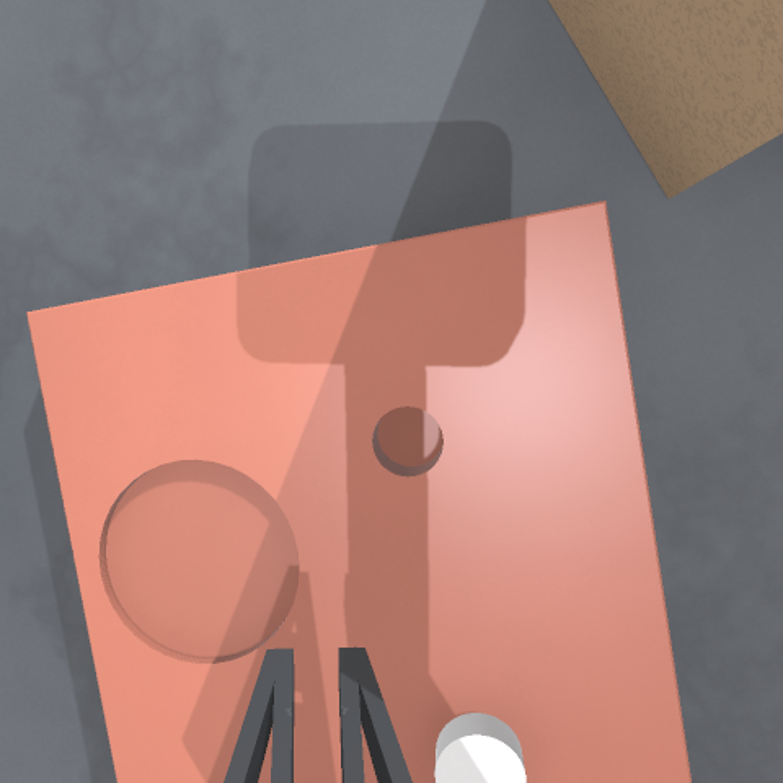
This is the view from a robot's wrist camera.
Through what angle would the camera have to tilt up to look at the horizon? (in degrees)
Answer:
83 deg
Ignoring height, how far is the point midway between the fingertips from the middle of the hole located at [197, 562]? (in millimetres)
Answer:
32 millimetres
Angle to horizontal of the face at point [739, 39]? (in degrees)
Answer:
90 deg
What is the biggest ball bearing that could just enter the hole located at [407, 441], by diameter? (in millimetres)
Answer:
14 millimetres
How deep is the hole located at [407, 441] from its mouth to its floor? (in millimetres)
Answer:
11 millimetres
